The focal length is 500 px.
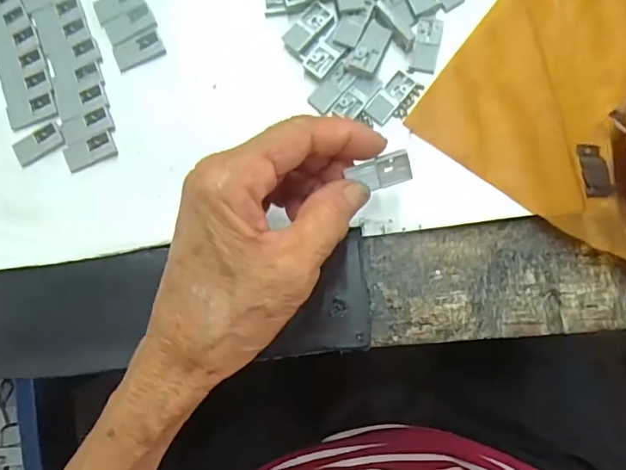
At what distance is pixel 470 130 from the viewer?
0.258 metres

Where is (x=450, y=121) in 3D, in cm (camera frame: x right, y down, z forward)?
(7.0, -5.8, 25.9)

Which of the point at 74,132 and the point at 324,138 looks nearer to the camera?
the point at 324,138

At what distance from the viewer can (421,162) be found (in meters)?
0.258

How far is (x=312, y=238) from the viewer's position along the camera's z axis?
0.181 meters

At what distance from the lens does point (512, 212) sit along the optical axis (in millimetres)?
251

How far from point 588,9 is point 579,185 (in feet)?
0.315

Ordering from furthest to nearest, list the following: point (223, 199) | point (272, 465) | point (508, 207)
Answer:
point (272, 465)
point (508, 207)
point (223, 199)

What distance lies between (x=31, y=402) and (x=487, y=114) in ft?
1.185

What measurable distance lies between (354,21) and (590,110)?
0.129 m

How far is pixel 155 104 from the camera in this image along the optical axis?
265 millimetres

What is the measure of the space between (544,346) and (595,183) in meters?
0.842

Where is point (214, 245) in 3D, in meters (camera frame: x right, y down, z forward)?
(-0.034, 0.004, 0.167)

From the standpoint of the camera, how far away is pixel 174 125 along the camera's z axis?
26.4 centimetres

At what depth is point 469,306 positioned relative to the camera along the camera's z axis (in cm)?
25.8

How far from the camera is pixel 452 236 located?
262 millimetres

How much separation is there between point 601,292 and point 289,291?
17.6 cm

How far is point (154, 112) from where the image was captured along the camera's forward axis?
0.265 metres

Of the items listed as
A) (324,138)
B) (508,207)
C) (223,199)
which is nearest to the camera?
(223,199)

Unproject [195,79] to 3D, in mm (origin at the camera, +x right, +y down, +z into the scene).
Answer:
(-65, -85, 268)

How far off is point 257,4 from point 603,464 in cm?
103.4

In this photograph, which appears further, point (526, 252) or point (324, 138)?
point (526, 252)

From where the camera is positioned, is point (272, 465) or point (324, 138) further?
point (272, 465)
